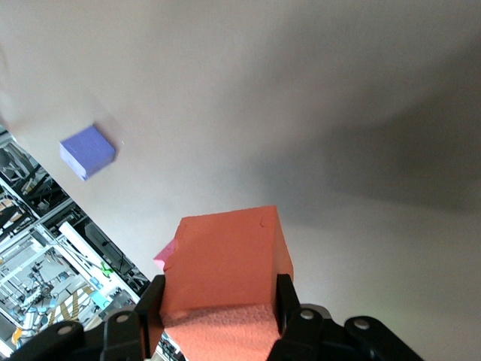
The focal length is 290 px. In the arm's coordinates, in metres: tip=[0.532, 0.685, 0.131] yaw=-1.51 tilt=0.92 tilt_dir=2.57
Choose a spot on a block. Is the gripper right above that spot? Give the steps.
Block: at (225, 263)
Going straight down, the gripper lands at: (223, 287)
Error right in the picture ≈ 0.002 m
Error up in the picture ≈ 0.028 m
Picture right, in the arm's axes = (cos(yaw), sin(yaw)) = (cos(-1.51), sin(-1.51)) = (0.061, -0.998)
Picture up, in the arm's axes = (-sin(yaw), cos(yaw)) = (0.998, 0.061)
Move = error right × picture right + error up × picture up = 0.002 × (0.061, -0.998) + 0.028 × (0.998, 0.061) = (0.028, 0.000) m
New position = tip + move = (0.532, 0.685) + (0.028, 0.000) = (0.560, 0.685) m
Distance to move = √(0.028² + 0.000²) = 0.028 m
Lined up (within 0.02 m)? 0.028 ≥ 0.02, so no
